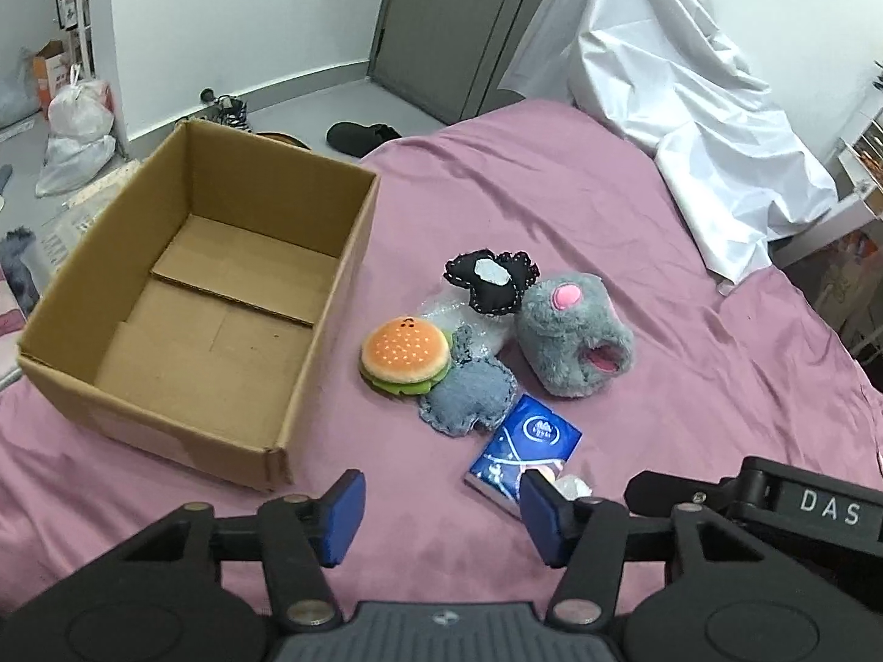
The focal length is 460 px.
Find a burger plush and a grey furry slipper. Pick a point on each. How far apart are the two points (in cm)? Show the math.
Burger plush: at (406, 357), depth ≈ 28.1 cm
Grey furry slipper: at (578, 336), depth ≈ 28.2 cm
Difference in the image plane ≈ 10.9 cm
Depth difference = 28.2 - 28.1 = 0.1 cm
Distance = √(difference in the image plane² + depth difference²) = √(10.9² + 0.1²) = 10.9 cm
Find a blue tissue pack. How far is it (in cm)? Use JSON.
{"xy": [526, 449], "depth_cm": 27.9}
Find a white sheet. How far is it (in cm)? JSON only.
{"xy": [682, 110], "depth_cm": 60.3}
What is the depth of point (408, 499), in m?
0.269
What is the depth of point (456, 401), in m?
0.290
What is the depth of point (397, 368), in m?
0.279
